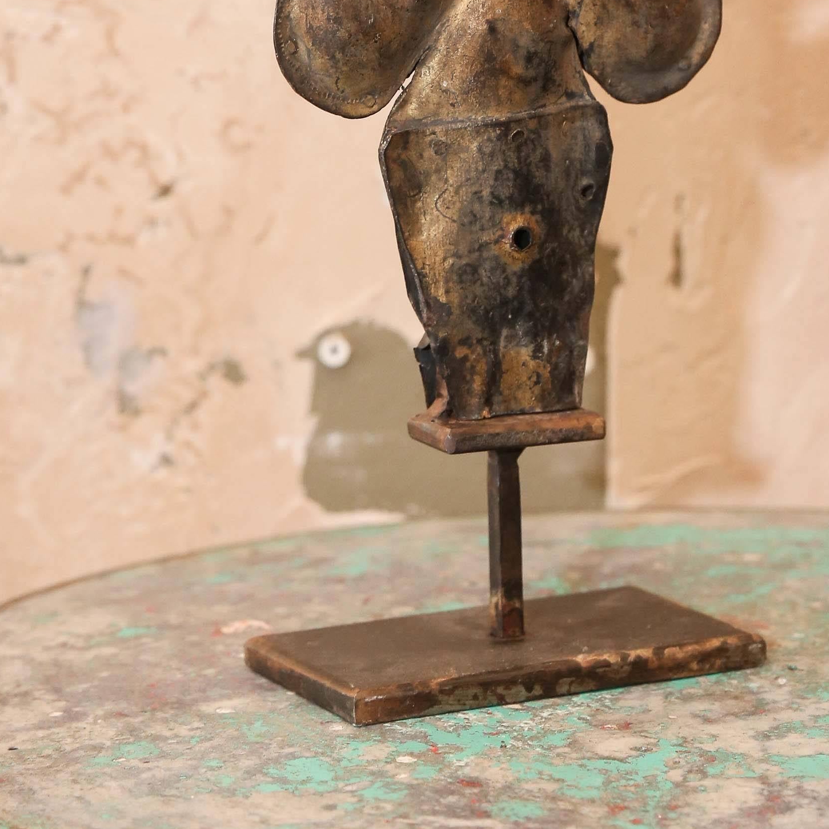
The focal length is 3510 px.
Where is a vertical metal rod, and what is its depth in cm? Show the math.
Location: (505, 545)
Endpoints: (501, 452), (507, 637)
Span in pixels = √((507 − 501)² + (637 − 452)²) = 185 px
Actual span ≈ 6.5 cm
Depth = focal length × actual span ÷ span in pixels = 3510 × 6.5 ÷ 185 = 123.3 cm
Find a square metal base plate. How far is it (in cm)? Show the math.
Location: (499, 665)
Endpoints: (255, 673), (760, 637)
Span in pixels = √((760 − 255)² + (673 − 637)²) = 506 px
Actual span ≈ 17.5 cm
Depth = focal length × actual span ÷ span in pixels = 3510 × 17.5 ÷ 506 = 121.4 cm
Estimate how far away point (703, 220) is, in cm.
168.3
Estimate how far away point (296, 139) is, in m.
1.630
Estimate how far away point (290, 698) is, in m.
1.201
